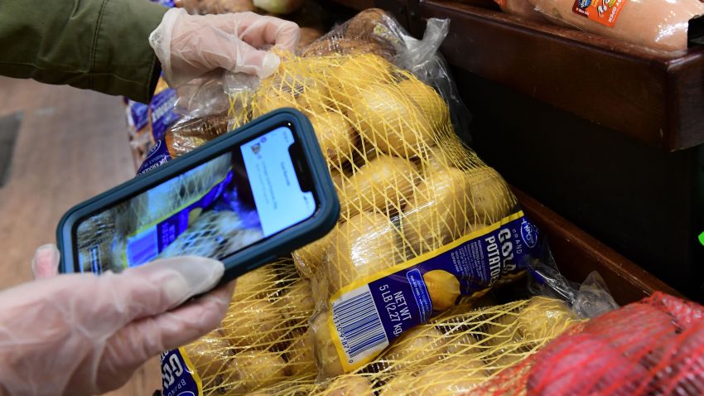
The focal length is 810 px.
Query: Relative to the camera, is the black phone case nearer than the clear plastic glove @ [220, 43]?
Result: Yes.
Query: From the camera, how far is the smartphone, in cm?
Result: Roughly 46.7 centimeters.
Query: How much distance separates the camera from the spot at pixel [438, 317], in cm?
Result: Roughly 55.7 centimeters.
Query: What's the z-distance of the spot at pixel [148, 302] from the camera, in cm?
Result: Roughly 44.6 centimeters.
